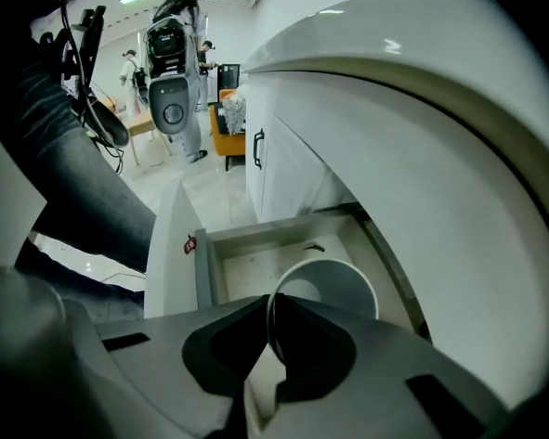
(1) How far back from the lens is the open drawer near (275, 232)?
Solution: 18.9 cm
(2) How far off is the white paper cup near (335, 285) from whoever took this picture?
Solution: 12.0 cm
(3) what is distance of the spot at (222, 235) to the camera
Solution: 16.7 cm
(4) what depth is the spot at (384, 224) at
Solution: 9.3 cm
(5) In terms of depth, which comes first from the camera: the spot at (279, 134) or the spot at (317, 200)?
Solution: the spot at (317, 200)
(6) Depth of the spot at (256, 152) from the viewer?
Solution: 46.9 cm
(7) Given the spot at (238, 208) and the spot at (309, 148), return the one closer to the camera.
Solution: the spot at (309, 148)
